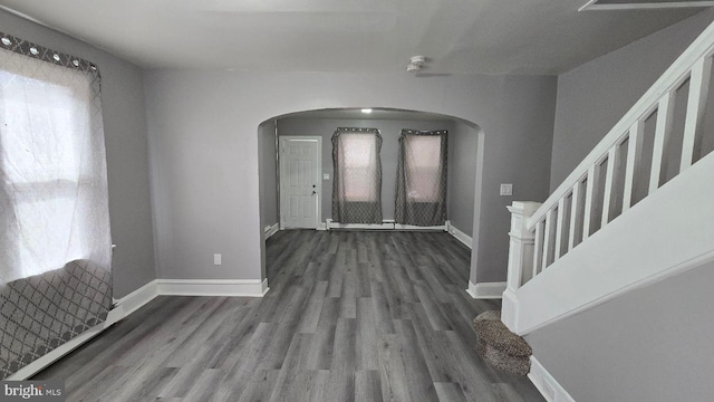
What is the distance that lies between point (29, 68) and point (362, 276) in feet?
11.5

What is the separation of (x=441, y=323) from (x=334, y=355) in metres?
1.09

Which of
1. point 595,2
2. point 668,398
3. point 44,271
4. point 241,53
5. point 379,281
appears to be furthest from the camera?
point 379,281

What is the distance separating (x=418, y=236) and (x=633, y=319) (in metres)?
4.74

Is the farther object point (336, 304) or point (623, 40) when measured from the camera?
point (336, 304)

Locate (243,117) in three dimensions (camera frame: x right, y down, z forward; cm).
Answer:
(-118, -87, 322)

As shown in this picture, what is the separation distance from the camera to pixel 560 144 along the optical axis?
10.5ft

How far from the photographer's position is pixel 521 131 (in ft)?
10.9

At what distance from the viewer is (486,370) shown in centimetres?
223

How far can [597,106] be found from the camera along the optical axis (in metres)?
2.67

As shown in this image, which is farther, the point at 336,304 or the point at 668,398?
the point at 336,304

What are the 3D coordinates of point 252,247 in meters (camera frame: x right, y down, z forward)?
(-1.14, 0.51, 3.38)

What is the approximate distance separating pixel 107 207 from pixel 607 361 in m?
3.59

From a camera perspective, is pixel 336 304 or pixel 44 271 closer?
pixel 44 271

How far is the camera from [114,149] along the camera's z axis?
2.79 metres

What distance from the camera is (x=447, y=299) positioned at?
3377 mm

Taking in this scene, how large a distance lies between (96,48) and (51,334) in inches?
87.7

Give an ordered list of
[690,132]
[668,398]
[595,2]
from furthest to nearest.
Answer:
[595,2]
[668,398]
[690,132]

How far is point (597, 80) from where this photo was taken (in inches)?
105

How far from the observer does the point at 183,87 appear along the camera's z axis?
10.4 feet

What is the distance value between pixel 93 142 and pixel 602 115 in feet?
13.7

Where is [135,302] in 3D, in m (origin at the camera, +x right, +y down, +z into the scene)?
(-2.20, 1.00, 3.07)

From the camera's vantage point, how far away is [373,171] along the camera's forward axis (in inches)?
259
